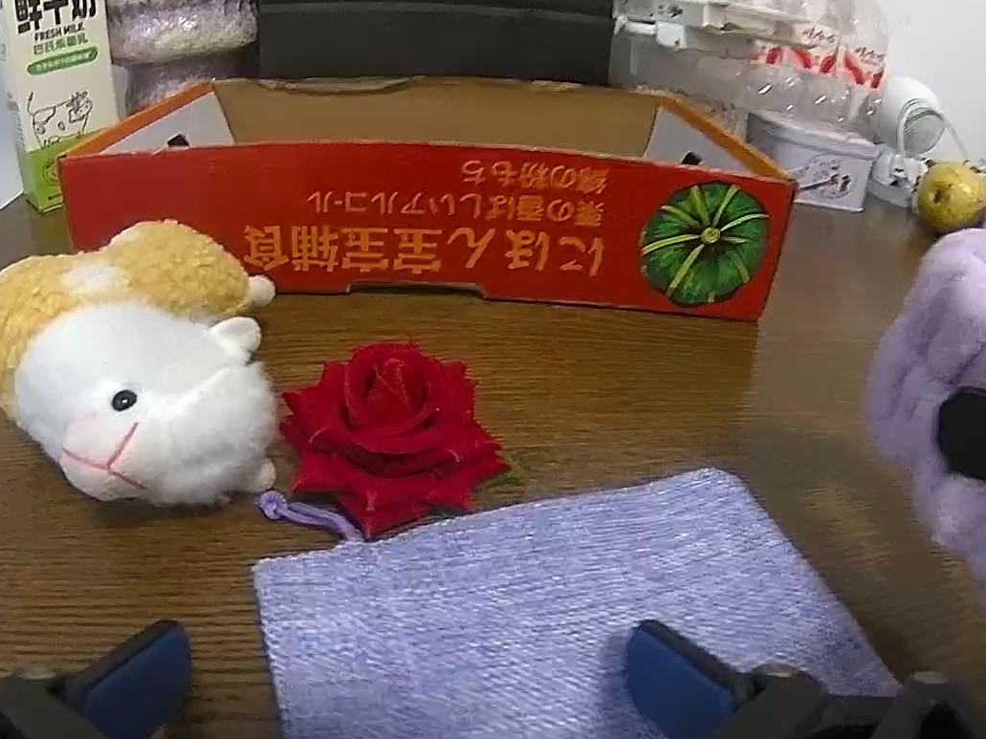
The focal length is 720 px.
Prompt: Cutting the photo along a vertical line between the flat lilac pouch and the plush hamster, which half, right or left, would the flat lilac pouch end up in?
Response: Right.

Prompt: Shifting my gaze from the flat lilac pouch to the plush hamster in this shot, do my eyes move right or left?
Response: Left.

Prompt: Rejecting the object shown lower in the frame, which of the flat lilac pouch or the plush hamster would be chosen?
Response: The plush hamster.

